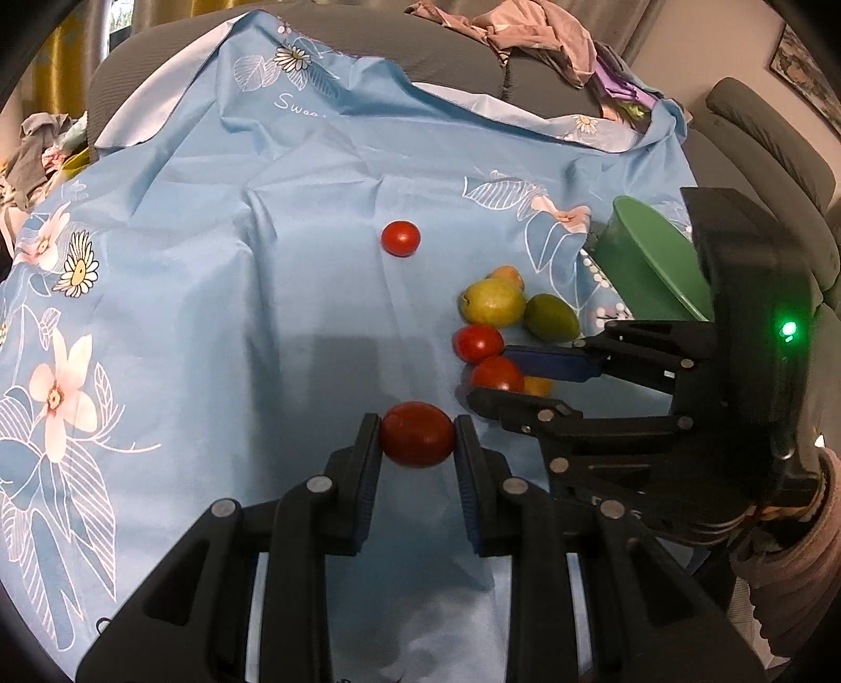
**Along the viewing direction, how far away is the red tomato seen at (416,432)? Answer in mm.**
106 mm

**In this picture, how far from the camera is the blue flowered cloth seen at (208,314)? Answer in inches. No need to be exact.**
6 in

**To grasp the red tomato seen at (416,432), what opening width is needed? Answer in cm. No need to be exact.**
3 cm

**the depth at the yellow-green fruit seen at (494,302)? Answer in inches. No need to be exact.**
8 in

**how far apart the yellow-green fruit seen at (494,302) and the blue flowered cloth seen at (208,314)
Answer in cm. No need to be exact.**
17 cm

